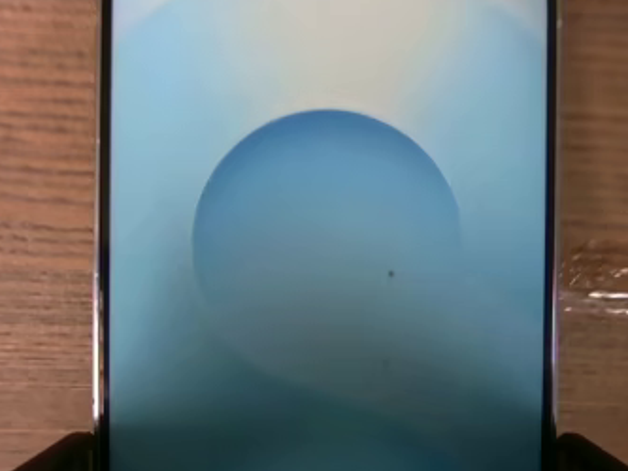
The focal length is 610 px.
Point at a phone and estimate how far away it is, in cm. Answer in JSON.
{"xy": [327, 319], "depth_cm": 9.3}
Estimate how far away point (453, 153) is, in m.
0.093
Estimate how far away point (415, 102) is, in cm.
9.2
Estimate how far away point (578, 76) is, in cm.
10.9
